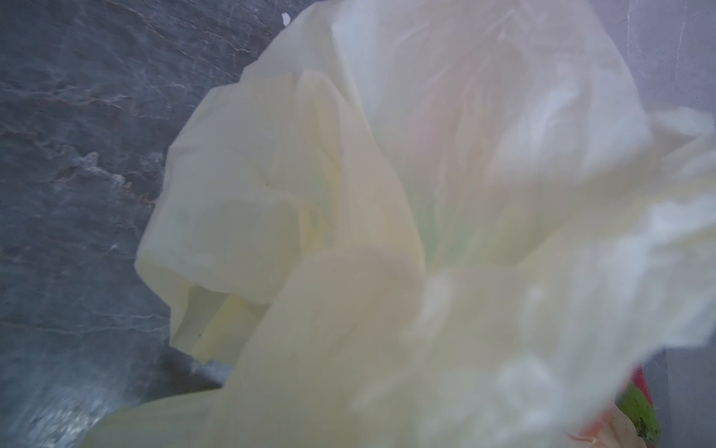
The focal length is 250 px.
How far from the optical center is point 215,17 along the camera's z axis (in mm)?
162

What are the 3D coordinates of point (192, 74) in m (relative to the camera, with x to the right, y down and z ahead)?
(-0.099, -0.079, 0.150)

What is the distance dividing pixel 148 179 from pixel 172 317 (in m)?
0.070

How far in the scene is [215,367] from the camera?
5.33 inches

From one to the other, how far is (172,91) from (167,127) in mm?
21

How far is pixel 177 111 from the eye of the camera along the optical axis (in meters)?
0.144

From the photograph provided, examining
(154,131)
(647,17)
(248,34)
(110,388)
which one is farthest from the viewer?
(647,17)

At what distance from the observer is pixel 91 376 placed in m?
0.112

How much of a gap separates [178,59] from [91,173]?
2.98 inches

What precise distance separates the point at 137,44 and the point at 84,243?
10.3 centimetres

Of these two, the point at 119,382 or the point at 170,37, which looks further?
the point at 170,37

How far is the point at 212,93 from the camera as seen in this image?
154 mm

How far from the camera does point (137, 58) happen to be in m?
0.138

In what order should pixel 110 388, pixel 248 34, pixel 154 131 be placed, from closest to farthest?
pixel 110 388
pixel 154 131
pixel 248 34

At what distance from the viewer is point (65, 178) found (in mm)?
117

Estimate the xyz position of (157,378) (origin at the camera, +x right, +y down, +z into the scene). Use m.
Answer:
(-0.098, 0.075, 0.123)

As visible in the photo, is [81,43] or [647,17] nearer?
[81,43]

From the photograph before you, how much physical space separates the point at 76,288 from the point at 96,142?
0.066 metres

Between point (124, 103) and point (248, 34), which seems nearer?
point (124, 103)

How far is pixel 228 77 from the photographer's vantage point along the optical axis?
0.160m

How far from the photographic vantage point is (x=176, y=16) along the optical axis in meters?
0.151

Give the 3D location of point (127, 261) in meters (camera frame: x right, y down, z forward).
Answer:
(-0.113, 0.021, 0.123)

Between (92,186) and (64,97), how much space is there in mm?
42
